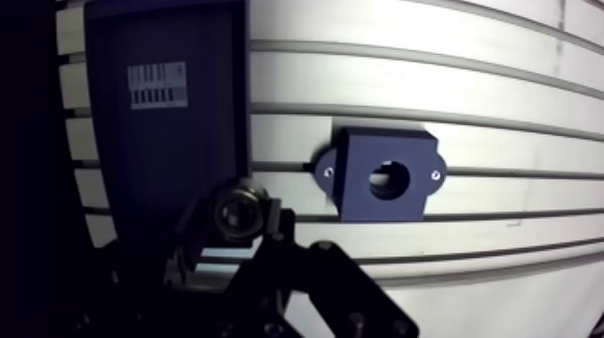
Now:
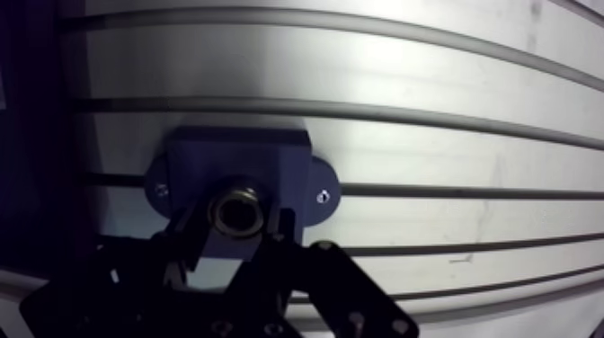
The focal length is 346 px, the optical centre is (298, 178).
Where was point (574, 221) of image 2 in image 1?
[590, 197]
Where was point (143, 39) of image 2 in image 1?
[321, 63]
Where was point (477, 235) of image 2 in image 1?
[524, 205]
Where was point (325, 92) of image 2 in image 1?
[438, 105]
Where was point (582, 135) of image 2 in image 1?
[592, 131]
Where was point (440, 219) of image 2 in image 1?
[501, 192]
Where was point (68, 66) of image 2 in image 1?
[255, 77]
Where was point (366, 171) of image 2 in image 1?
[458, 158]
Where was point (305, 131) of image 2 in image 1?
[425, 131]
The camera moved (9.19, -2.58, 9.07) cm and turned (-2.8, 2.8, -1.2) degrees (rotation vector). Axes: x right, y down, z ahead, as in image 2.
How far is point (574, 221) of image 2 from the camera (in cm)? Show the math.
Same point in image 1: (590, 197)
Lens distortion: too large to triangulate
Depth ≈ 24.8 cm
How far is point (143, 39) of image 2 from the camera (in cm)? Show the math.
Same point in image 1: (321, 63)
Lens distortion: too large to triangulate
Depth ≈ 16.3 cm
